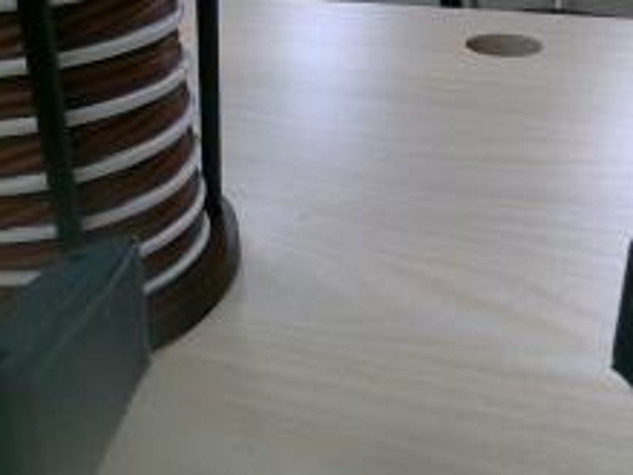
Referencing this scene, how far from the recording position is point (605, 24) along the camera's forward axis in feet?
1.45

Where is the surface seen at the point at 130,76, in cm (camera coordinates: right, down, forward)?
(-4.7, -4.1, 15.8)

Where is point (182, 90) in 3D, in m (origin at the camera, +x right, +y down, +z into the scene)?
(-0.039, -0.043, 0.184)

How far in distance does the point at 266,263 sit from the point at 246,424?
70 millimetres

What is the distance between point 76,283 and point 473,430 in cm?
11.3

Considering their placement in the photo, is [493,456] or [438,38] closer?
[493,456]

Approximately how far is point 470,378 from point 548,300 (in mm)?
45

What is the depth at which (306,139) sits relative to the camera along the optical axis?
0.994 ft

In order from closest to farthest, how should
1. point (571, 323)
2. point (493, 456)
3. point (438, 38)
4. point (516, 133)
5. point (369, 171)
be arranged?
point (493, 456), point (571, 323), point (369, 171), point (516, 133), point (438, 38)

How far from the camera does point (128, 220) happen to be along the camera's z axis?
0.17 metres

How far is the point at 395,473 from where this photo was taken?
0.15 metres

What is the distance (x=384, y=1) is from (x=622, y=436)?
1582 mm

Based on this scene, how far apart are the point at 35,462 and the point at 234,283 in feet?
0.48

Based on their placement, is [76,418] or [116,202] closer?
[76,418]

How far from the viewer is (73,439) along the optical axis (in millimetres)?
77

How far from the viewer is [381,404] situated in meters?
0.17

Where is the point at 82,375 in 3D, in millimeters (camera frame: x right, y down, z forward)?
(-29, 17, 79)

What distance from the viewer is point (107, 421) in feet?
0.29

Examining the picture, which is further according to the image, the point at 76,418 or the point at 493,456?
the point at 493,456

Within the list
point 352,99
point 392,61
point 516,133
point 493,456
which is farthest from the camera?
point 392,61

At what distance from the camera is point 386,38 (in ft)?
1.42

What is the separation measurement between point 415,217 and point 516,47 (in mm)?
223

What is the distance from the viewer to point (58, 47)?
0.473ft
